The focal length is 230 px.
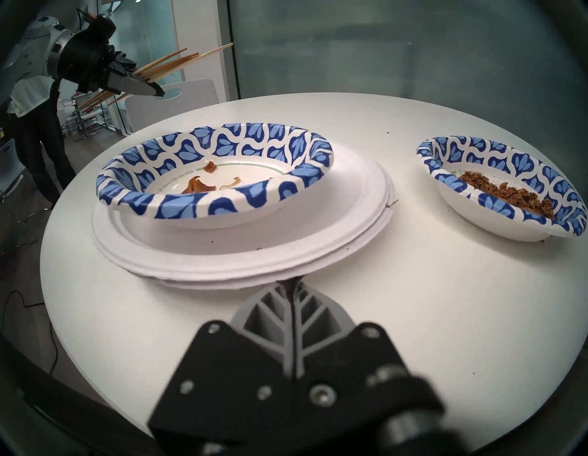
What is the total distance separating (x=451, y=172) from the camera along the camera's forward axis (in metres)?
0.241

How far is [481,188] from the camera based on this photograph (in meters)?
0.215

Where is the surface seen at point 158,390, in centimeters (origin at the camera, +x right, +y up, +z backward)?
(-6.6, -8.4, -9.4)

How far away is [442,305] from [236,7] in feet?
4.658

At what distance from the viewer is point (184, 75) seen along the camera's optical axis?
54.50 inches

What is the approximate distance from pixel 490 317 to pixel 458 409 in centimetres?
6.2

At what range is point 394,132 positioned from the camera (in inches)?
14.92

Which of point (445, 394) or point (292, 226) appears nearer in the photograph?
point (445, 394)

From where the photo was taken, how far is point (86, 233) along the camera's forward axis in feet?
0.639

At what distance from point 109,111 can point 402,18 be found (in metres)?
4.676

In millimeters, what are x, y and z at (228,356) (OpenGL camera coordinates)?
(-19, -40, -63)

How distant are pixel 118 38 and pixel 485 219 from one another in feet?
11.398

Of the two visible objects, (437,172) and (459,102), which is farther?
(459,102)

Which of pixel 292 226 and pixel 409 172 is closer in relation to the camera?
pixel 292 226

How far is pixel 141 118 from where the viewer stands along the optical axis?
87.3cm

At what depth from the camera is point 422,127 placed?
40.5 centimetres

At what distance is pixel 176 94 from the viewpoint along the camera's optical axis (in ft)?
3.216

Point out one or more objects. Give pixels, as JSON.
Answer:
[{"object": "small scrap", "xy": [391, 202]}]
